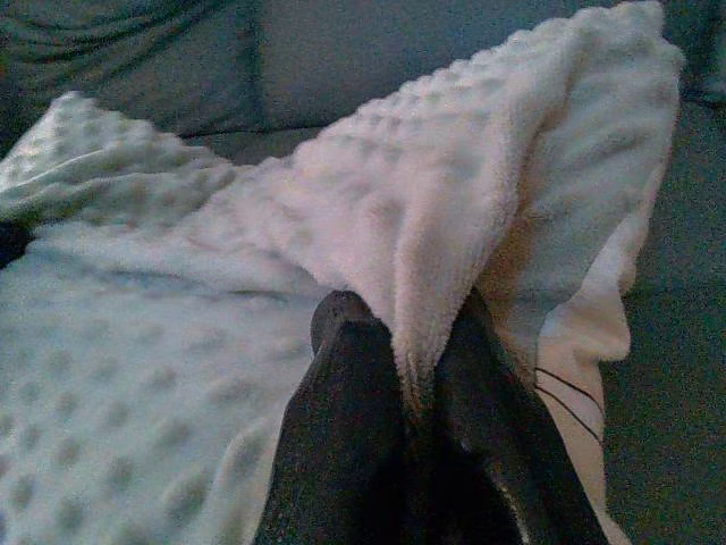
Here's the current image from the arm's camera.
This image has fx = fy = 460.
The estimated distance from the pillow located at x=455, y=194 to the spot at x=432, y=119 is 58 mm.
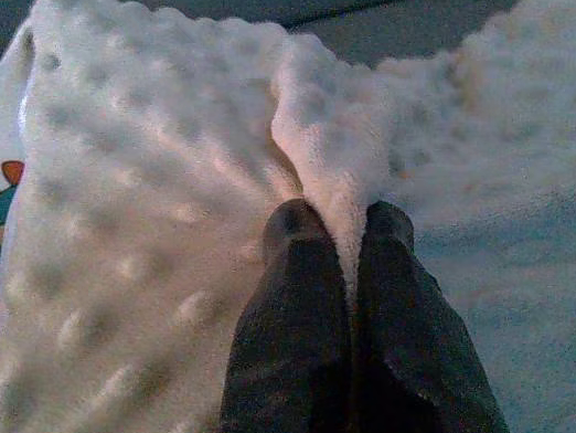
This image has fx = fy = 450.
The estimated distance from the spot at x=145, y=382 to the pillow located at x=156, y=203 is 41 mm.
